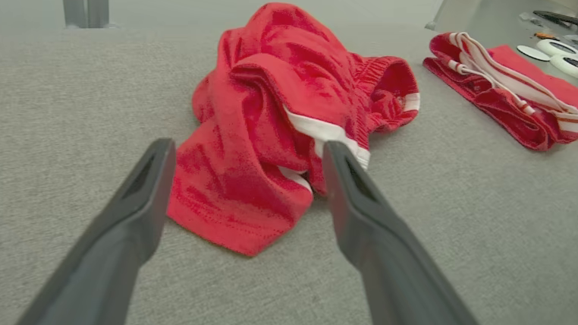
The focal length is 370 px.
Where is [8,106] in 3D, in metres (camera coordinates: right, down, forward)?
(-0.196, -0.038, 0.231)

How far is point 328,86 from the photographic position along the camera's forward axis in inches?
8.86

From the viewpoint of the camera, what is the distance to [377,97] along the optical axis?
13.06 inches

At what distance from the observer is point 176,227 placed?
8.00 inches

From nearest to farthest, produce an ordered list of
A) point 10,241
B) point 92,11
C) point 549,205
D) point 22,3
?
1. point 10,241
2. point 549,205
3. point 22,3
4. point 92,11

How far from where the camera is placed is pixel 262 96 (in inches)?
8.07

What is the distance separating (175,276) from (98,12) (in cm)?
61.6

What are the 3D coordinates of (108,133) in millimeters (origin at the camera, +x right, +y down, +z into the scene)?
(-123, -20, 238)

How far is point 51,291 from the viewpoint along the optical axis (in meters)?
0.06

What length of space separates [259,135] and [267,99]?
0.067ft

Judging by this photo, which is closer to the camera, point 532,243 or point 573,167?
point 532,243

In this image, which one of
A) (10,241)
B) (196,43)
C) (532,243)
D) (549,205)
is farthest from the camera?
(196,43)

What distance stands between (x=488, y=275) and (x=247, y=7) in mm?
697

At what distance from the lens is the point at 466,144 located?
36.0 cm

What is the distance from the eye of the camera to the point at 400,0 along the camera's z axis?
40.50 inches

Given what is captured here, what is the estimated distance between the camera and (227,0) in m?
0.74

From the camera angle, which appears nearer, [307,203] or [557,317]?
[307,203]

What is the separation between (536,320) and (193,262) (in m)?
0.21

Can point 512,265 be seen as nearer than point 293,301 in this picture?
No

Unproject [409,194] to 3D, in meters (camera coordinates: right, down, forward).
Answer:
(0.086, 0.022, 0.285)

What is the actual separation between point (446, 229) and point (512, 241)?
0.06 meters

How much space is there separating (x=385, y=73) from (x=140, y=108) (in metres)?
0.21

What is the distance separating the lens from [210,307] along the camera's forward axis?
18.2 centimetres
